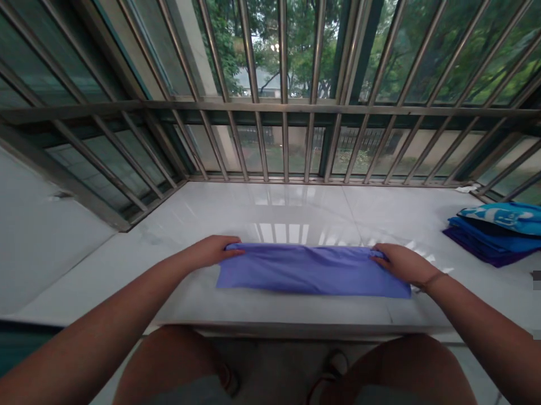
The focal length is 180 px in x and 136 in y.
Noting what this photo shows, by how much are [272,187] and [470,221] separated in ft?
2.688

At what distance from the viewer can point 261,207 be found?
1107 mm

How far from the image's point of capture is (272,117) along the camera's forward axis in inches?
27.76

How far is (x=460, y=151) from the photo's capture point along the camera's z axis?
696 millimetres

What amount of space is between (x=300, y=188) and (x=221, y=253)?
0.613 meters

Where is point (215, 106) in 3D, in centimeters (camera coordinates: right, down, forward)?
(-19.0, -44.8, 63.8)

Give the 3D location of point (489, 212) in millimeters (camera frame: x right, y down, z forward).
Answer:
(641, 39, 417)

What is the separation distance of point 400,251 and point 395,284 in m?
0.124

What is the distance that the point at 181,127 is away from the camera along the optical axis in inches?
28.40

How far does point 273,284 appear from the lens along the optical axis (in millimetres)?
441

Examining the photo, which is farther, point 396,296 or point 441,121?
point 441,121

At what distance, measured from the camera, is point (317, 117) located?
0.637m

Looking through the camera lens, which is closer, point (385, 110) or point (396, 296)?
point (396, 296)

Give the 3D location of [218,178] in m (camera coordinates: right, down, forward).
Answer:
(-0.260, -0.163, 0.954)

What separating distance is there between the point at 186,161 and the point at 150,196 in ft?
0.957

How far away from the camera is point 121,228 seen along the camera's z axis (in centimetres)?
69.3

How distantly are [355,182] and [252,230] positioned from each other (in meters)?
0.884

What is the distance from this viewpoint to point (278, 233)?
1.376 meters

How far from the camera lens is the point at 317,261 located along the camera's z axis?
45.6cm

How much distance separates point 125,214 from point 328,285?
0.747 metres
